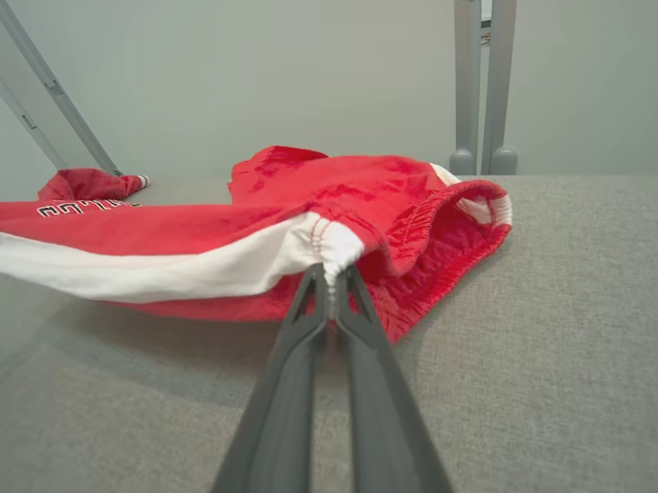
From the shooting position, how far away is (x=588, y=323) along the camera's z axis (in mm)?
177

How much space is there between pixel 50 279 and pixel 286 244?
13.9 cm

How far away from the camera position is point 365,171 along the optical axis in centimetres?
33.1

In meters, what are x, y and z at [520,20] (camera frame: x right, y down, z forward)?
(0.264, -0.312, 0.459)

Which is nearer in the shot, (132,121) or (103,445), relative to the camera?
(103,445)

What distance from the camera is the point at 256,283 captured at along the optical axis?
129 millimetres

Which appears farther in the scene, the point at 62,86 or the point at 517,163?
the point at 62,86

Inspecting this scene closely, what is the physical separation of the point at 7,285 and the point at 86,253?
30.0cm

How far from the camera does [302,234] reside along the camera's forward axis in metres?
0.110

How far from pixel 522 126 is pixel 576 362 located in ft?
1.629

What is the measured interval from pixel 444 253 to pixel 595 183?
174 millimetres

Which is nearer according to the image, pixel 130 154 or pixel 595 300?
pixel 595 300

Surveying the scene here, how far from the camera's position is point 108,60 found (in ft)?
2.430

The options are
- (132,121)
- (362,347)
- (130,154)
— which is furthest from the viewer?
(130,154)

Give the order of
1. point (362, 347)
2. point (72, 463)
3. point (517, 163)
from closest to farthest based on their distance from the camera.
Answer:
point (362, 347)
point (72, 463)
point (517, 163)

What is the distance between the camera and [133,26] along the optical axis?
0.661 meters

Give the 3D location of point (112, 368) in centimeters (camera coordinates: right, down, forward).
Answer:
(-14.8, 8.4, 22.4)

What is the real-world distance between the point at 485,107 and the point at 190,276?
572 mm

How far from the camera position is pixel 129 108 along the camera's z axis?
81.7 cm

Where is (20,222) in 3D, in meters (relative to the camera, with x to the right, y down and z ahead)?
(-0.178, -0.014, 0.184)

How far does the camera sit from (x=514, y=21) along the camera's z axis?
0.463m

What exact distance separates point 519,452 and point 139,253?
18.9 cm

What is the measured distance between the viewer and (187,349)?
0.221 metres
